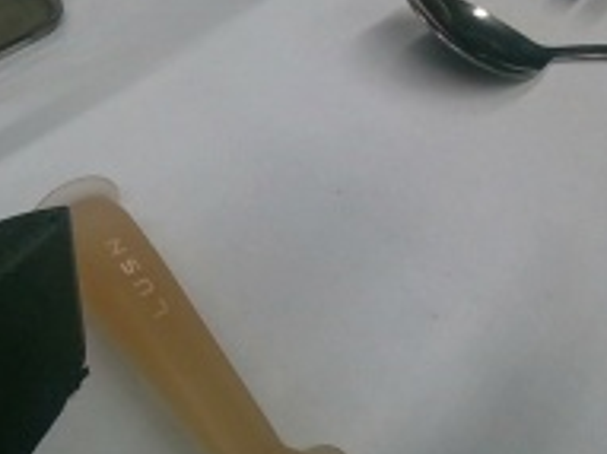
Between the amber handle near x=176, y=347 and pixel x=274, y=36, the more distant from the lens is pixel x=274, y=36.
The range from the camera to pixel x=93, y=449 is 13.4 cm.
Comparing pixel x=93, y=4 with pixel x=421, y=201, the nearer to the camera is pixel x=421, y=201.
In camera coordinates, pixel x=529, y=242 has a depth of 17.0 cm.
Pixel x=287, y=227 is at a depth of 16.7 cm.
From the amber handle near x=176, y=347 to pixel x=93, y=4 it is 12.5 cm.
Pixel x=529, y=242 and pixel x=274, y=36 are 9.7 cm apart.
